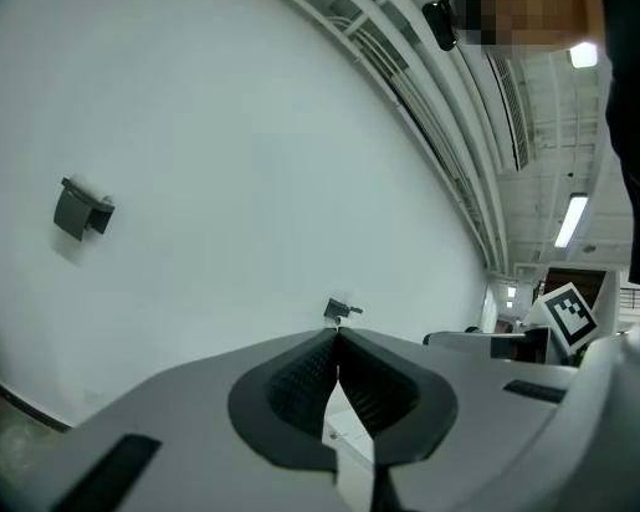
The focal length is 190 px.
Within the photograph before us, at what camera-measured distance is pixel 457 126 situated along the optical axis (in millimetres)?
980

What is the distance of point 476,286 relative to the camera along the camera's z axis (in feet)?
8.732

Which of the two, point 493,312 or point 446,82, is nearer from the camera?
point 446,82

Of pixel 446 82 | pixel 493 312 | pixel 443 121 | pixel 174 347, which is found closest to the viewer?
pixel 174 347

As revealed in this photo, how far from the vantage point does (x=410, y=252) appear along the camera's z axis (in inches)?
50.90

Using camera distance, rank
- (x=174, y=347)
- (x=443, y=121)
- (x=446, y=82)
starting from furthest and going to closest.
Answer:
1. (x=443, y=121)
2. (x=446, y=82)
3. (x=174, y=347)

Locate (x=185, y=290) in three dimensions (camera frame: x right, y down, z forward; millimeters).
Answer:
(-468, 128, 590)

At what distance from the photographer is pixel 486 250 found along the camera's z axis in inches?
94.02

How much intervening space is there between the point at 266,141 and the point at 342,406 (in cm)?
157.0

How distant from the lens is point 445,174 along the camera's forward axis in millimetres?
1408

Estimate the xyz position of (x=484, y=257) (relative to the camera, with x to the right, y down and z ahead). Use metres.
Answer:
(3.125, 0.117, 2.881)

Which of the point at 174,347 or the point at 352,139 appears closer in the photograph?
the point at 174,347

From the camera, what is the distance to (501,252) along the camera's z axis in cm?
230.3

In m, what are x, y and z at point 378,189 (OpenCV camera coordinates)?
(0.349, -0.396, 1.044)

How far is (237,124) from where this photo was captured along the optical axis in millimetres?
594

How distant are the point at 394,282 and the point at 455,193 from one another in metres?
1.253

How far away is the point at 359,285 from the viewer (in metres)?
1.033

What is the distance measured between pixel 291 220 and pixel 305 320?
1.504ft

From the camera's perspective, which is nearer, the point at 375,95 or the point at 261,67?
the point at 261,67

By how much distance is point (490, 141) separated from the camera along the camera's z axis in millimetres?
973

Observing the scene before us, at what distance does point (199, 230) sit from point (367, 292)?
89.3 cm

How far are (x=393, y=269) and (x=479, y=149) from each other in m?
1.181

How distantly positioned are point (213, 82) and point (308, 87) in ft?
1.503
